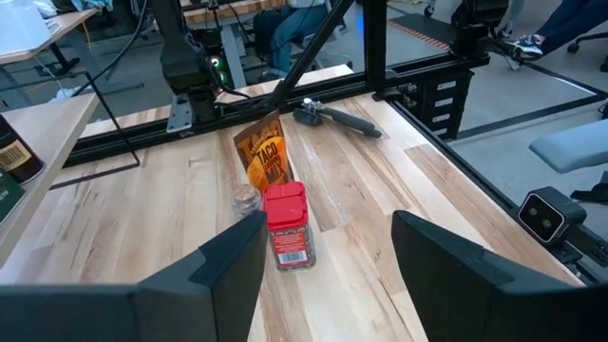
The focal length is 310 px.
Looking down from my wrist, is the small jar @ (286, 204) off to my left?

Yes.

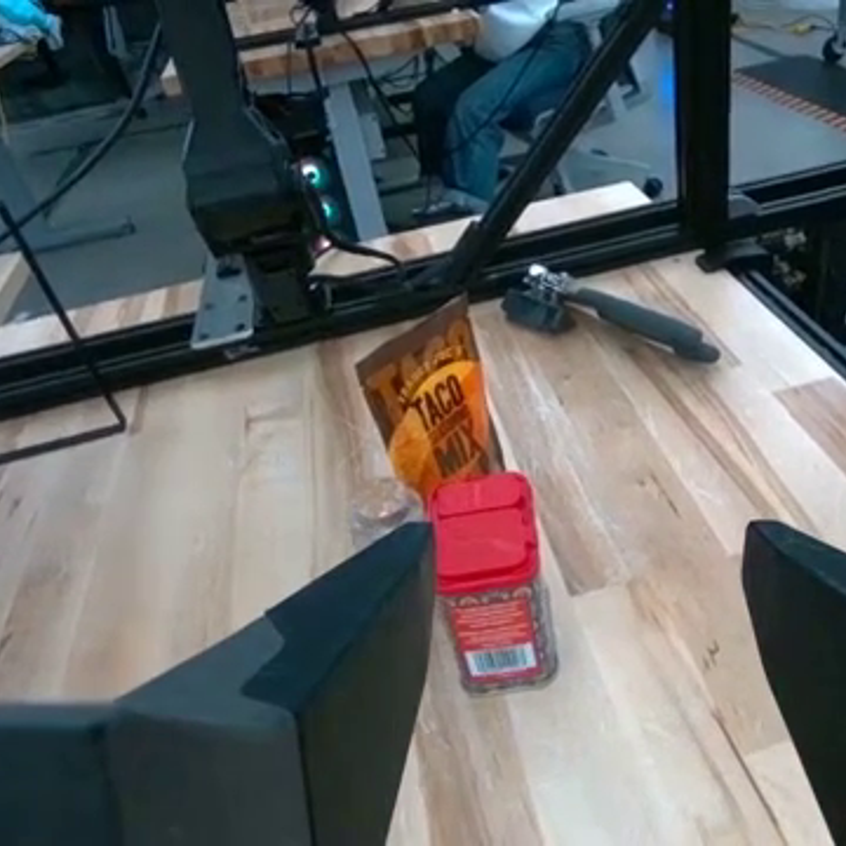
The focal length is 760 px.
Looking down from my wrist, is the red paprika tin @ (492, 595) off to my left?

Yes.

